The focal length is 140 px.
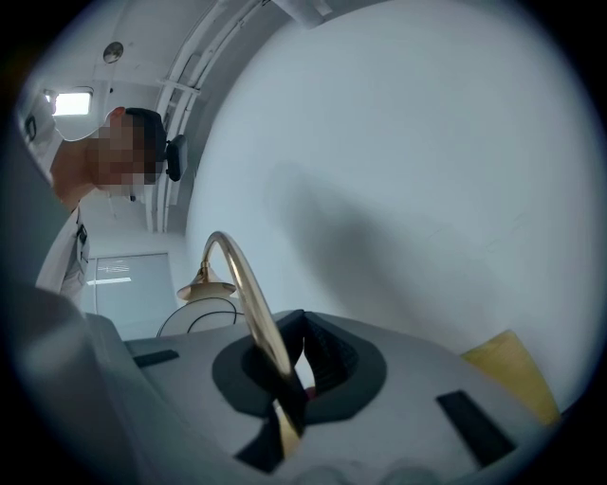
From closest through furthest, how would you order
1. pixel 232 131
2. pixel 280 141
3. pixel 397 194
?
pixel 397 194 → pixel 280 141 → pixel 232 131

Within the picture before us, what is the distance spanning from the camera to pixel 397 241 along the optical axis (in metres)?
0.259

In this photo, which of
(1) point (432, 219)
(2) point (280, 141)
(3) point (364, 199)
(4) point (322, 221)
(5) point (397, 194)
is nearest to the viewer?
(1) point (432, 219)

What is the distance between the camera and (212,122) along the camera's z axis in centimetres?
107.2

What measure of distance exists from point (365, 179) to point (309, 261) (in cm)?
25.7

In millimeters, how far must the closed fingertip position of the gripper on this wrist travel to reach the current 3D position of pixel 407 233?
259

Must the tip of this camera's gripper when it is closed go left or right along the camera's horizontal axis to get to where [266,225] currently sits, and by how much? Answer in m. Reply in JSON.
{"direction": "left", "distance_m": 0.140}

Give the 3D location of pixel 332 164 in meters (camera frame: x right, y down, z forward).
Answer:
(0.070, -0.199, 0.340)

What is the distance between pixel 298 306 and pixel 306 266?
144 mm

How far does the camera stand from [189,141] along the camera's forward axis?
131.3cm

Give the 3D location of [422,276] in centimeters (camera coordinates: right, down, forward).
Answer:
(22.7, 6.7, 22.9)

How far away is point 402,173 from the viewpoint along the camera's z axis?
242mm

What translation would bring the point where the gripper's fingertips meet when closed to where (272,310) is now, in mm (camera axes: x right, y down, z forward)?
(-124, 223, 428)

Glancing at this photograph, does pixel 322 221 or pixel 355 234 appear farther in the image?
pixel 322 221

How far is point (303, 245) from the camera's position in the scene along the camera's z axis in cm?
41.6

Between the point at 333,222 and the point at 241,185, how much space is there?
525mm

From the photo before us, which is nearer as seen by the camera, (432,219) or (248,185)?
(432,219)

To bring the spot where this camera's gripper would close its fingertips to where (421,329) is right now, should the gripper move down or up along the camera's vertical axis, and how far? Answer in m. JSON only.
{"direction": "down", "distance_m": 0.130}

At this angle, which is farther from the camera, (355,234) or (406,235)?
(355,234)

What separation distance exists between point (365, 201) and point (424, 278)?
0.656 feet

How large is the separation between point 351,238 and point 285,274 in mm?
259

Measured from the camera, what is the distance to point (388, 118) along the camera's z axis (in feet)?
0.785

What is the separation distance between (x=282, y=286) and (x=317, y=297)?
148 mm

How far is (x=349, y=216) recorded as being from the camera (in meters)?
0.324

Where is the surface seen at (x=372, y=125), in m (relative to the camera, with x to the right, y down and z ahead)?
(0.157, -0.274, 0.265)

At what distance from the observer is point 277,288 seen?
0.503 m

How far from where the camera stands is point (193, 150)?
1397mm
